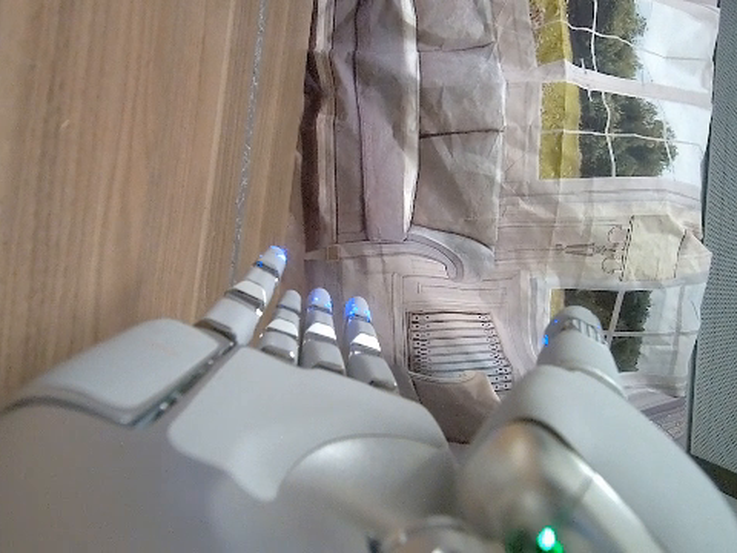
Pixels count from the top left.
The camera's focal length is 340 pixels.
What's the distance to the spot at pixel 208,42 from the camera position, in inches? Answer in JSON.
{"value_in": 10.5}
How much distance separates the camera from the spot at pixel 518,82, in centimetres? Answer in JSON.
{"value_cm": 61.1}
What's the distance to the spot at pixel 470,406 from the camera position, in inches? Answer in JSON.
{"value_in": 23.4}
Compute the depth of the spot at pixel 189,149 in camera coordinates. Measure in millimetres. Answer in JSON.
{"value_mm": 255}
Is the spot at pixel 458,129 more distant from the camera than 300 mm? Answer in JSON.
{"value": true}
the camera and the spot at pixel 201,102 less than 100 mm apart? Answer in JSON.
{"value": false}
